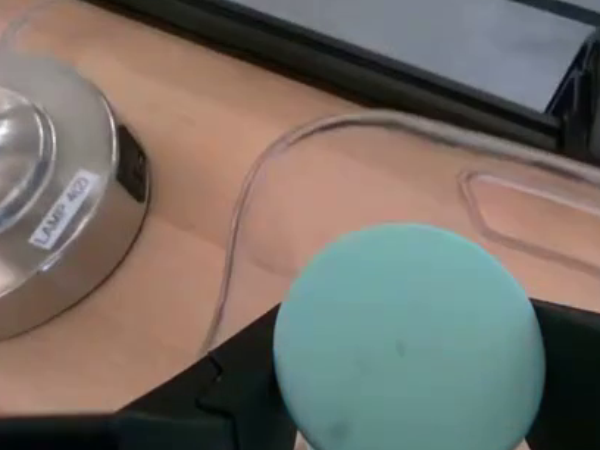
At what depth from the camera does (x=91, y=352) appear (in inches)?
8.03

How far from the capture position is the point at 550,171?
0.22 meters

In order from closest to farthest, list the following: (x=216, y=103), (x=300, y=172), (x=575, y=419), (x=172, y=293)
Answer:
(x=575, y=419), (x=172, y=293), (x=300, y=172), (x=216, y=103)

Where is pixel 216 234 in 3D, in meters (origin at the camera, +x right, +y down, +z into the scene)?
(-0.037, 0.004, 0.223)

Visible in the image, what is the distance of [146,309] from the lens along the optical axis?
210 millimetres

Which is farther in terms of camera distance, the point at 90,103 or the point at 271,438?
the point at 90,103

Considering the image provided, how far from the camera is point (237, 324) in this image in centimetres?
20.4

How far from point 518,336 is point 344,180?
16.2 centimetres

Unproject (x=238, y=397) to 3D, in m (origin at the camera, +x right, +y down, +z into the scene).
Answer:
(-0.008, 0.023, 0.063)

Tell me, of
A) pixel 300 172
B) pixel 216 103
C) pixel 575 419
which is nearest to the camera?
pixel 575 419

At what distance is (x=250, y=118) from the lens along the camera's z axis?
0.820ft

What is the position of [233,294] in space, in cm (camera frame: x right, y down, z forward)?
(-2.8, 3.0, 21.0)

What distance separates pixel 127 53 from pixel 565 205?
0.794ft

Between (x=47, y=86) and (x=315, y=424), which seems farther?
(x=47, y=86)

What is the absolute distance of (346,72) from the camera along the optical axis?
0.24 metres

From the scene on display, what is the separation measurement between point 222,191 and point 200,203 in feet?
0.04

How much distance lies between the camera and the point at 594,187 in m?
0.21

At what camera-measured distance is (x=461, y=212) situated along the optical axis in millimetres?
217

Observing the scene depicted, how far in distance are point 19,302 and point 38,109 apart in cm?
7.8

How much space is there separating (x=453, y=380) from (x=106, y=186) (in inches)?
6.53

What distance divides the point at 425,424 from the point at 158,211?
18.6cm

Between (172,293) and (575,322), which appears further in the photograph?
(172,293)

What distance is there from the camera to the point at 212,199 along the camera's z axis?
23.1cm
